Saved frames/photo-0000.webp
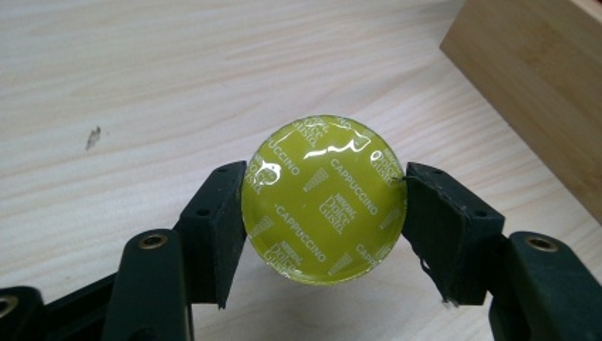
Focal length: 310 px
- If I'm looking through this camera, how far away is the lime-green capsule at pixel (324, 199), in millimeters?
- 84 mm
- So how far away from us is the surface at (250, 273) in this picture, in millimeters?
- 148 mm
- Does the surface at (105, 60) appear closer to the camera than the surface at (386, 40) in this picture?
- Yes
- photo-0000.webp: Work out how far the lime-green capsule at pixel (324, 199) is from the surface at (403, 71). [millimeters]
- 183 mm
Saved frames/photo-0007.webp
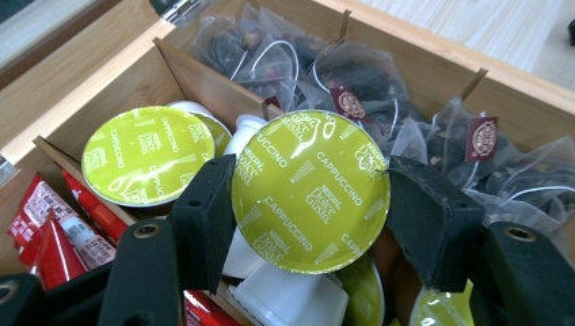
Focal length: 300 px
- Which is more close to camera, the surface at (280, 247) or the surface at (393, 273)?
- The surface at (280, 247)
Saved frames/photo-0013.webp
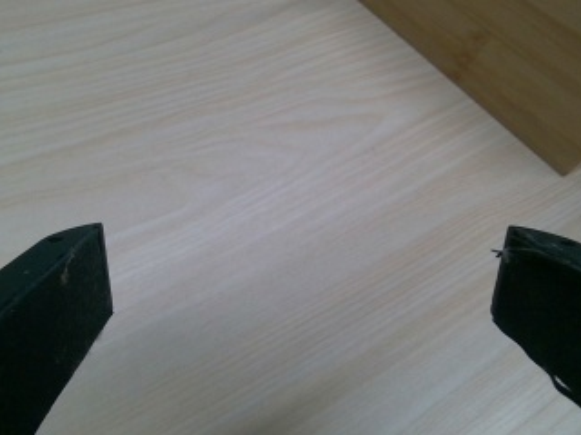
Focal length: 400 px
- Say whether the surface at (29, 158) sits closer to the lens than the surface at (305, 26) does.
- Yes
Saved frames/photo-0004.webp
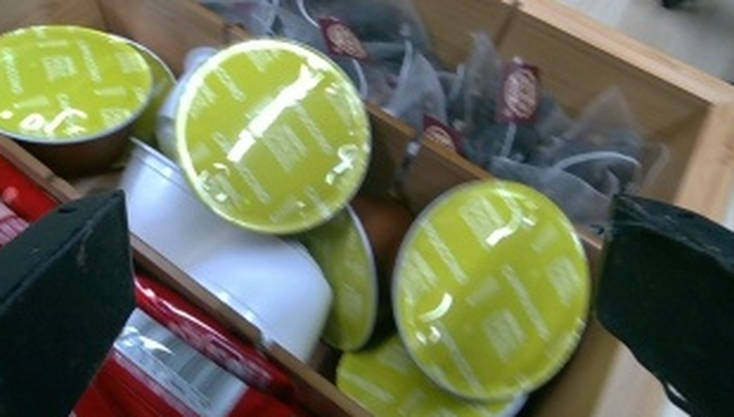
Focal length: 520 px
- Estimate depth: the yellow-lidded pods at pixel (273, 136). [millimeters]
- 136 mm
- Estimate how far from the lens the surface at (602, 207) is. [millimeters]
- 174 mm
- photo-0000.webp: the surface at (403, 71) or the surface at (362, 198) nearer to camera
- The surface at (362, 198)
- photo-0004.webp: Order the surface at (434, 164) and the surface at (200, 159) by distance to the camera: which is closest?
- The surface at (200, 159)
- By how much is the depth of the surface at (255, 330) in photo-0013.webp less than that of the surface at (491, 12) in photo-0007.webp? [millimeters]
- 95 mm
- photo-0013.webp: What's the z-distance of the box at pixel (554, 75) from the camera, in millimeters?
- 211 mm
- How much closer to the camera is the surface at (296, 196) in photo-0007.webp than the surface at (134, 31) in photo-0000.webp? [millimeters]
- 144 mm
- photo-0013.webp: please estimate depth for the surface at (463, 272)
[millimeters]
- 183 mm
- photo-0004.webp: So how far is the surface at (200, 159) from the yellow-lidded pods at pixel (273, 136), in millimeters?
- 20 mm
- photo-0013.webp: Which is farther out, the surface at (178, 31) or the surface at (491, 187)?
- The surface at (178, 31)
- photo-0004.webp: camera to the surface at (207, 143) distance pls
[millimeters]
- 131 mm
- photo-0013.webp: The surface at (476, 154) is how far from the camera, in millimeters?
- 228 mm
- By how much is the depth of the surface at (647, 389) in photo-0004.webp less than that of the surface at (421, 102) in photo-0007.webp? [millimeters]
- 37 mm
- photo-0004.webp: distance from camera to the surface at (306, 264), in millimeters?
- 147 mm
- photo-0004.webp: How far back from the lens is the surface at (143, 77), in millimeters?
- 157 mm
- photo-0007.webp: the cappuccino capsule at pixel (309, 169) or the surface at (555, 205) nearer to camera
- The cappuccino capsule at pixel (309, 169)
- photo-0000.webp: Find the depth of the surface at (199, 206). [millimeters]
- 71 mm
